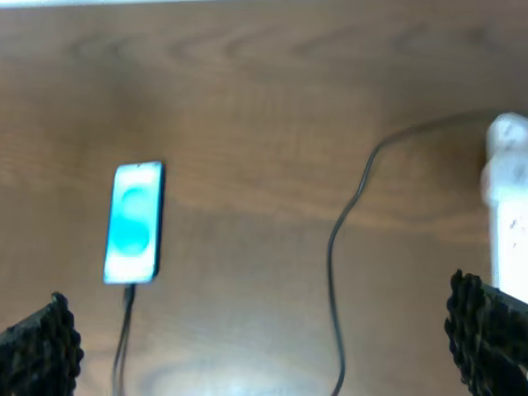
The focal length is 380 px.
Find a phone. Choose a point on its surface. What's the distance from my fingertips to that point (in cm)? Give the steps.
Where the fingertips would meet: at (249, 324), depth ≈ 9.5 cm
Phone: at (133, 233), depth ≈ 49.6 cm
Forward = object depth - fingertip depth = 49.6 - 9.5 = 40.1 cm
Right of the fingertips ≈ -15.3 cm
Down from the fingertips ≈ 2.8 cm
Straight-line distance = √(forward² + right² + down²) = √(40.1² + (-15.3)² + 2.8²) = 43.0 cm
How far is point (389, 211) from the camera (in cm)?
44.2
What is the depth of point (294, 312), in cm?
43.1
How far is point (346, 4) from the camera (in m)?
0.54
